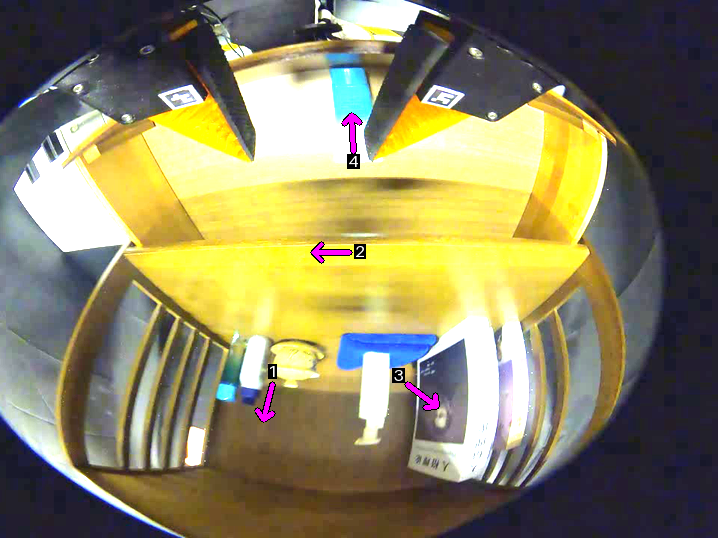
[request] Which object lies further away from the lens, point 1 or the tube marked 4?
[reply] point 1
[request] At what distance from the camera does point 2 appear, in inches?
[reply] approximately 7.4 in
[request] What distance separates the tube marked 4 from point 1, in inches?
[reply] approximately 21.9 in
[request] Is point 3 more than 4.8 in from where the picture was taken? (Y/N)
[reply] Y
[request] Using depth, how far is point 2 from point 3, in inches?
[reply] approximately 12.2 in
